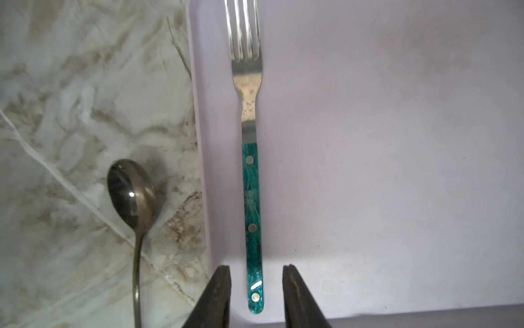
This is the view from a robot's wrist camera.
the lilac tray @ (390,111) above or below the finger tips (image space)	above
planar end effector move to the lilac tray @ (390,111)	right: 9.7 centimetres; up: 6.3 centimetres
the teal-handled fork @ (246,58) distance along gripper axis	10.0 centimetres
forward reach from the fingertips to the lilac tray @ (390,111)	7.6 centimetres
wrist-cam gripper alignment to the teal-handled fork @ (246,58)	left: 1.0 centimetres; up: 9.5 centimetres
